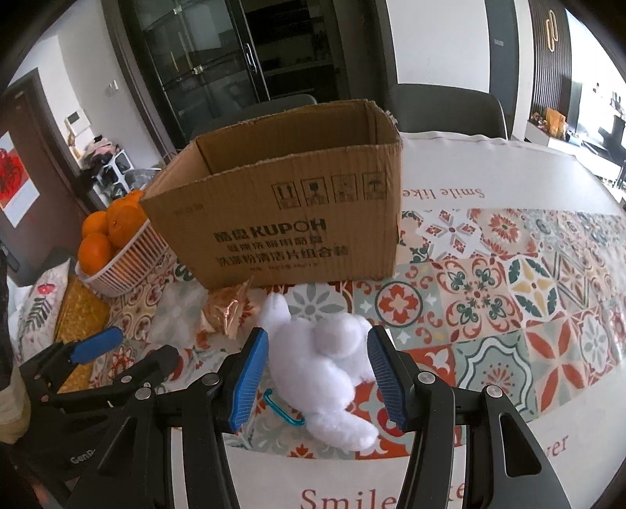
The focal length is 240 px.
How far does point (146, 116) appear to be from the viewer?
3.432 feet

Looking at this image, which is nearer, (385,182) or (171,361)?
(171,361)

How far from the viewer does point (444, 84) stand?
2.936 ft

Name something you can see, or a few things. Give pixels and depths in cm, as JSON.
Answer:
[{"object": "open cardboard box", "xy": [290, 219], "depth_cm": 19.0}, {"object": "white plush toy", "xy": [329, 364], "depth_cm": 16.1}]

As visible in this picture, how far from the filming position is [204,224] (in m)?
0.197

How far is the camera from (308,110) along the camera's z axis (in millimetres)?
237

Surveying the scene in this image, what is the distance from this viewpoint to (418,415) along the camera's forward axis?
0.065m

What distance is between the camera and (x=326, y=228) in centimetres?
19.6

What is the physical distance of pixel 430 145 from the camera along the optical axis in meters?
0.428

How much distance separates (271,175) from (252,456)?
0.781 feet

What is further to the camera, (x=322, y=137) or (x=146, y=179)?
(x=146, y=179)

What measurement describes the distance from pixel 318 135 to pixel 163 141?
5.274 feet

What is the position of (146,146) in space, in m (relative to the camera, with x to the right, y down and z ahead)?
(-1.198, -0.872, 1.223)

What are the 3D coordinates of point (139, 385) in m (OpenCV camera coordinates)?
(-0.096, 0.063, 0.094)

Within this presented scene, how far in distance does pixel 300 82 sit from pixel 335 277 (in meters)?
3.120

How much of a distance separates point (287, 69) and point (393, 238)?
3.152 meters

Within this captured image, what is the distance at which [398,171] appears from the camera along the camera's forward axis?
0.151 meters

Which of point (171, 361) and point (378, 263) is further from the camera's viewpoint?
point (378, 263)
